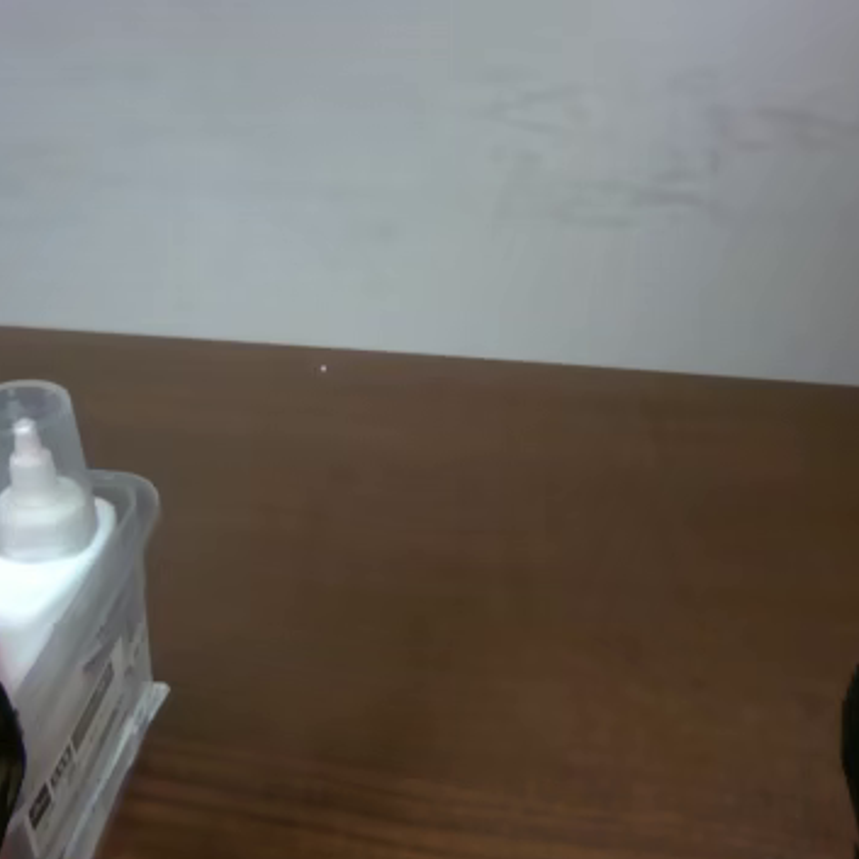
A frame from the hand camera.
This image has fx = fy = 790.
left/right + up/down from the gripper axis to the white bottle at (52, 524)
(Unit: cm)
left: 10.1 cm, down: 4.7 cm
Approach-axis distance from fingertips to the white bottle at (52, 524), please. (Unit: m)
0.124 m
